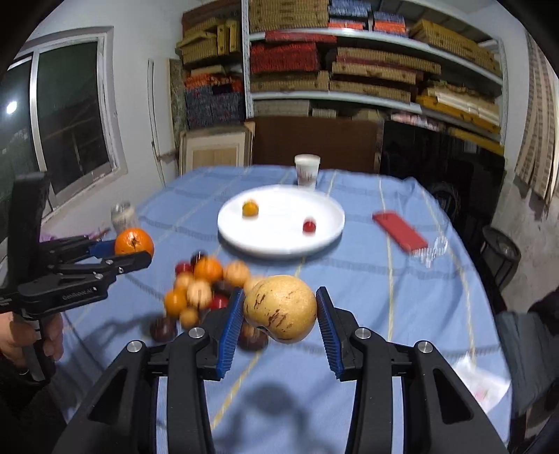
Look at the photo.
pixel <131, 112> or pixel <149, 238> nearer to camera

pixel <149, 238>

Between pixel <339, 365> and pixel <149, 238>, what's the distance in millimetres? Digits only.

213

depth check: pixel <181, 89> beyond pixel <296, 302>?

Yes.

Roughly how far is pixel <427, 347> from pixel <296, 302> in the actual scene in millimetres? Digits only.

69

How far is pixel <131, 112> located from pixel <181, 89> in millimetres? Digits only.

522

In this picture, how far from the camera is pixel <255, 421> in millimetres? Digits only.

160

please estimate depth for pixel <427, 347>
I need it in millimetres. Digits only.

62

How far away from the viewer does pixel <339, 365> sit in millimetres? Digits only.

66

